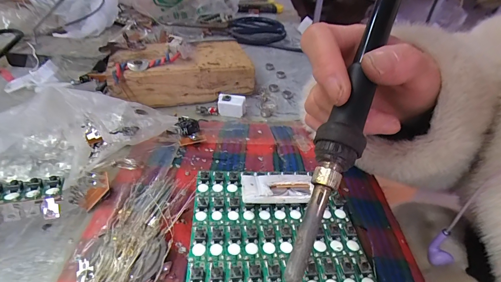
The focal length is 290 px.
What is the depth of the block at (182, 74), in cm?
31.2
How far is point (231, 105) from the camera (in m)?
0.280
